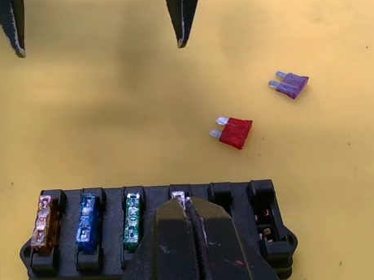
The physical width of the purple fuse @ (291, 84) comes out to 1.7cm.
Of the green fuse @ (133, 218) and the red fuse @ (233, 133), the more remote from the camera is the red fuse.
